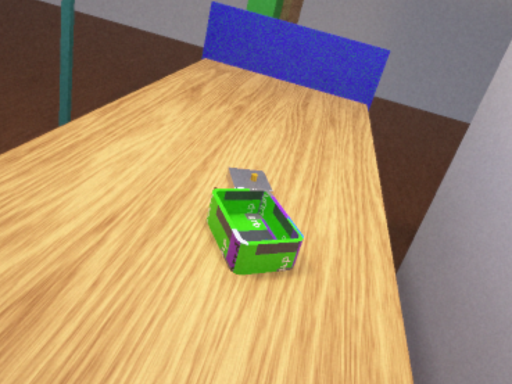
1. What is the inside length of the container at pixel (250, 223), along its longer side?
Roughly 0.103 m.
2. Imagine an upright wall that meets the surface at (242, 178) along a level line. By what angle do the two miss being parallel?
Roughly 90 deg.
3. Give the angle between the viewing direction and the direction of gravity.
Roughly 62 deg.
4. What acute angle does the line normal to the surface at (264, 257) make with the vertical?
Roughly 90 deg.
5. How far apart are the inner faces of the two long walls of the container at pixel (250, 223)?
Roughly 0.071 m.
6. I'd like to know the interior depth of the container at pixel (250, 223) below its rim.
Roughly 0.036 m.
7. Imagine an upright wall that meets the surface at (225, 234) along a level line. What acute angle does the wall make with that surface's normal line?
Roughly 89 deg.
